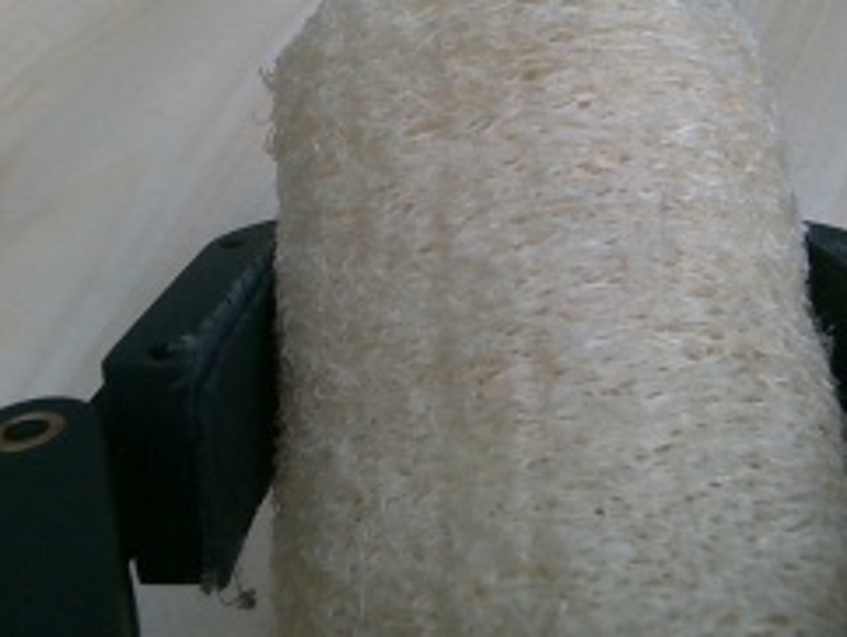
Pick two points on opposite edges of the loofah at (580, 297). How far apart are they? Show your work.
Physical span ≈ 4.4 cm
Opposite edges: (281, 301), (806, 294)
Span in pixels = √((806 - 281)² + (301 - 294)²) = 525 px
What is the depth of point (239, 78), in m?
0.163
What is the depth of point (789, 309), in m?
0.061
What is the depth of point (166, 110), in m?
0.158
